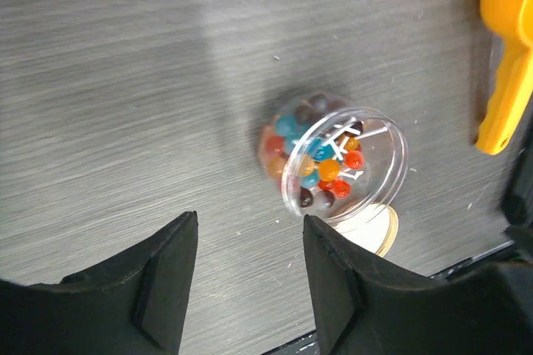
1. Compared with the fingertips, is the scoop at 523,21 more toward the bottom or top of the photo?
The scoop at 523,21 is nearer the top of the photo than the fingertips.
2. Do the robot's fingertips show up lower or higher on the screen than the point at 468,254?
In the image, the robot's fingertips appear higher than the point at 468,254.
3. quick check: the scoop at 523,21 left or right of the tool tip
Right, that's it.
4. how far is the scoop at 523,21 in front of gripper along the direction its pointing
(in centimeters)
Roughly 14.1 centimeters.
